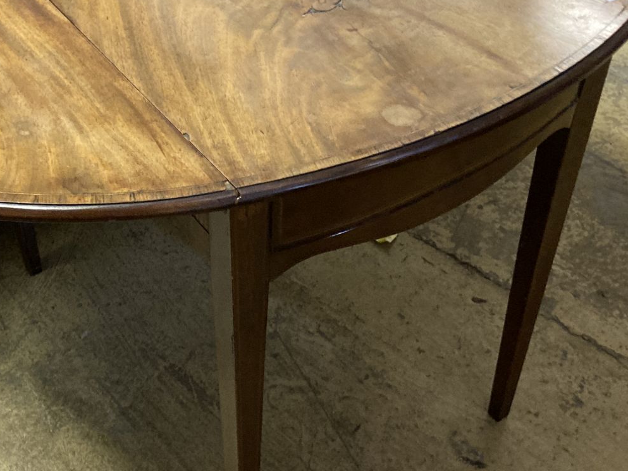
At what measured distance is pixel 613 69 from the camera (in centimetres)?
209

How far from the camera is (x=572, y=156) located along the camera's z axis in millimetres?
1142

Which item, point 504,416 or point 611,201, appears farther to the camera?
point 611,201

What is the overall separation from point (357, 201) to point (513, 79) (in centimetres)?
18

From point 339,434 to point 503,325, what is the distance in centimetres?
29

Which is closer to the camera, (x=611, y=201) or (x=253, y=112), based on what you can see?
(x=253, y=112)

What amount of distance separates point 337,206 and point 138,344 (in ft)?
2.43

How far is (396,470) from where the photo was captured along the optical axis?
1.39 m

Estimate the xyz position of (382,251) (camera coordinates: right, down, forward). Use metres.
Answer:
(0.12, 0.03, 1.70)

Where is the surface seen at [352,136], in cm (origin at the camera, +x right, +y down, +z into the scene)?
(3, -8, 82)

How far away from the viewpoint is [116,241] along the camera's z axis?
1.69 metres

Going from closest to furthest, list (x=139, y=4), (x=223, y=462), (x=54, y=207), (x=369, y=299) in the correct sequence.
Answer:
(x=54, y=207) → (x=139, y=4) → (x=223, y=462) → (x=369, y=299)

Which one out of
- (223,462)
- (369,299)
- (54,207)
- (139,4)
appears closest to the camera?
(54,207)

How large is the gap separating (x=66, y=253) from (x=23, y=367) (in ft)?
0.81

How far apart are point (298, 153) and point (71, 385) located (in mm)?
816

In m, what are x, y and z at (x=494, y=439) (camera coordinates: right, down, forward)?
(0.26, 0.29, 1.43)

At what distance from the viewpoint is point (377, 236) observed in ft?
3.16

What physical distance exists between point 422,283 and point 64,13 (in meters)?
0.88

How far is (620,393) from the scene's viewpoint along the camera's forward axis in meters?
1.50

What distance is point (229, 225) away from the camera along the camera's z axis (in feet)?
2.77

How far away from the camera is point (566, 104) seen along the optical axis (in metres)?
1.03

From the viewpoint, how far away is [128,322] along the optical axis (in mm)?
1563

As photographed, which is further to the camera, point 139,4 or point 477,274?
point 477,274
